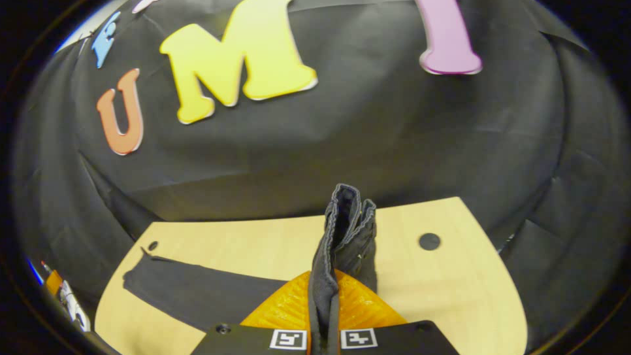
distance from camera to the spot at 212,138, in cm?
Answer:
About 42.0 centimetres from the camera.
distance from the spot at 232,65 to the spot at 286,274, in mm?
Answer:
~487 millimetres
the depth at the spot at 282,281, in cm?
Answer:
Its depth is about 35.8 centimetres.
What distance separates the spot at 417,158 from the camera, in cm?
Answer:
About 42.4 centimetres.
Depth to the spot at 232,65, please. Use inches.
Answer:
Roughly 13.1 inches.
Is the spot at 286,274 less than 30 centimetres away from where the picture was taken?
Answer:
No.
